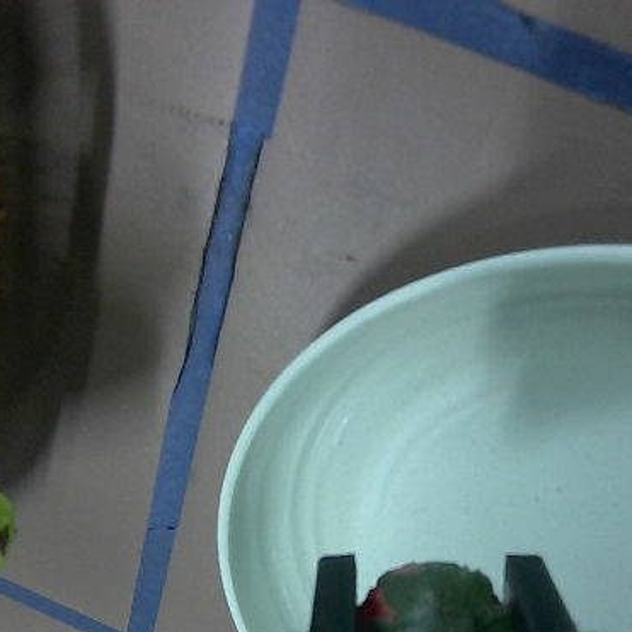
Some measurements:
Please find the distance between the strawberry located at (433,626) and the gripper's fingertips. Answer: 2.9 cm
